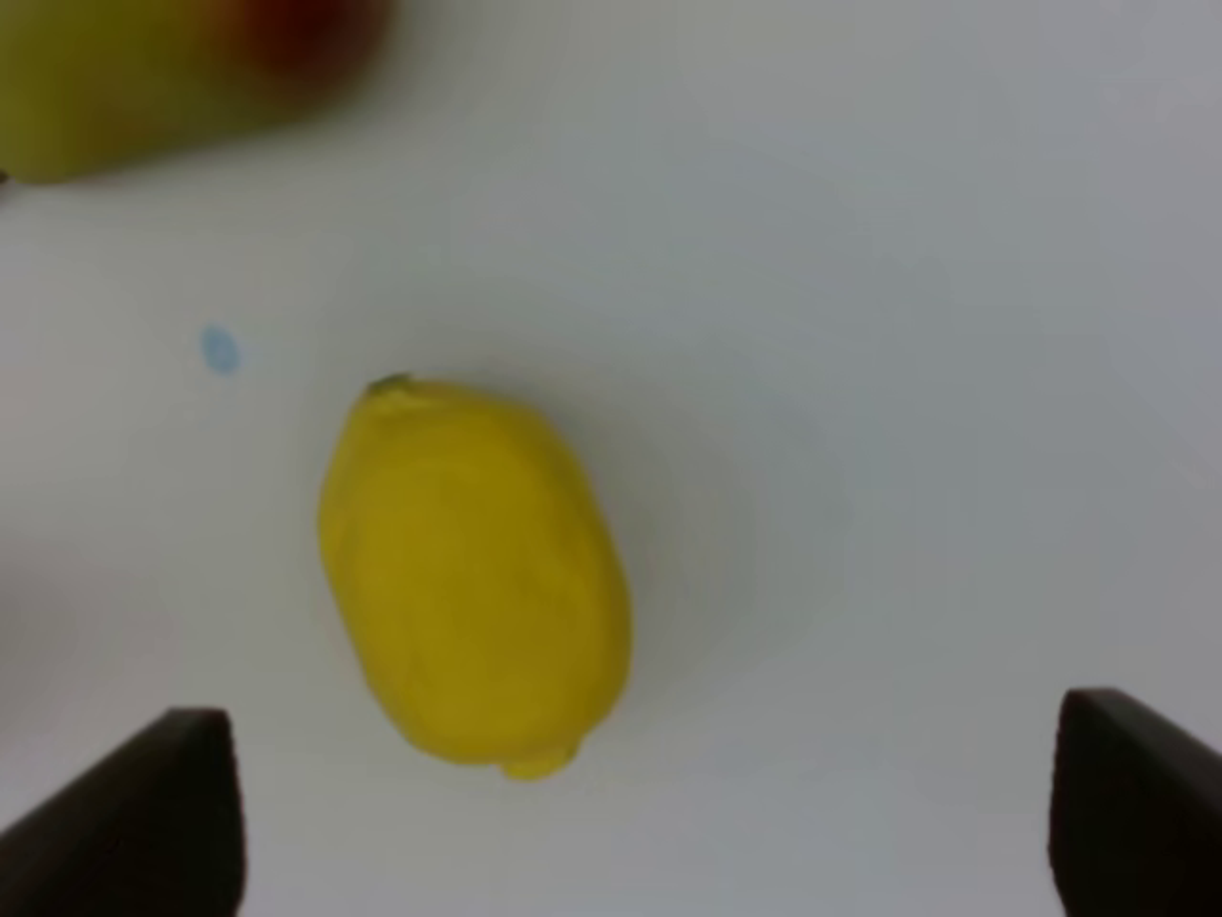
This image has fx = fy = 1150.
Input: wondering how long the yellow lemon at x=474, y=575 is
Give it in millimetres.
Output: 90
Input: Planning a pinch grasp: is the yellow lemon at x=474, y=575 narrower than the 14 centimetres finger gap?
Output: Yes
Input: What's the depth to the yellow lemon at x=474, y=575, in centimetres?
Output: 22.6
